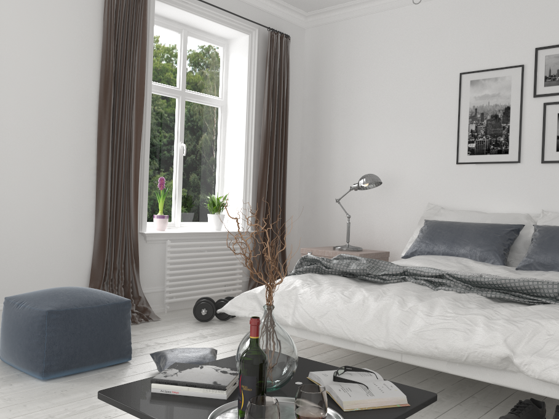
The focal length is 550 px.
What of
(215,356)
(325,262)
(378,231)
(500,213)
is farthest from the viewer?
(378,231)

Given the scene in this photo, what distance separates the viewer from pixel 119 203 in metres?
4.25

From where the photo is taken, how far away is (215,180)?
5.55 m

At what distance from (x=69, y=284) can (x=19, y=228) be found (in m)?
0.55

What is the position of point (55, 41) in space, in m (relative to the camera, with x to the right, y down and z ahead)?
(-1.58, -1.19, 3.89)

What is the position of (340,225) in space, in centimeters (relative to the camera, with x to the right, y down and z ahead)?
(64, 16, 562)

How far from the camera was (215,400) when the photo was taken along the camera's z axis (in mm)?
1738

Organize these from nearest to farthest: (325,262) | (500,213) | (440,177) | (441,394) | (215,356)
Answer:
(441,394), (215,356), (325,262), (500,213), (440,177)

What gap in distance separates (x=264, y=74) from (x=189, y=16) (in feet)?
3.18

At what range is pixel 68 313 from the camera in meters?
2.87

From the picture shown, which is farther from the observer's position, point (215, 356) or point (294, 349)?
point (215, 356)

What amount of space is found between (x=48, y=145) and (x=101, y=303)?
1.45 m

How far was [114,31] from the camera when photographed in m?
4.16

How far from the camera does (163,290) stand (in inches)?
183

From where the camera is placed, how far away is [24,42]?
3731 mm

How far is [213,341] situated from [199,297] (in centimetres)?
114

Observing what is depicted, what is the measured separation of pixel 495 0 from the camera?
4608 mm

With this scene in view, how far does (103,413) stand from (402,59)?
4.12 metres

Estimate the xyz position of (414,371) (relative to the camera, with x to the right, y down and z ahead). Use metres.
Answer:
(0.79, 0.95, 3.18)

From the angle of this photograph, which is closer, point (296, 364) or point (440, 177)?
point (296, 364)

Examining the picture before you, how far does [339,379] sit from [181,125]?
3.78 m

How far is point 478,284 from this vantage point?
9.26 ft

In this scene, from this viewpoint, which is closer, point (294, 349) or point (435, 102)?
point (294, 349)
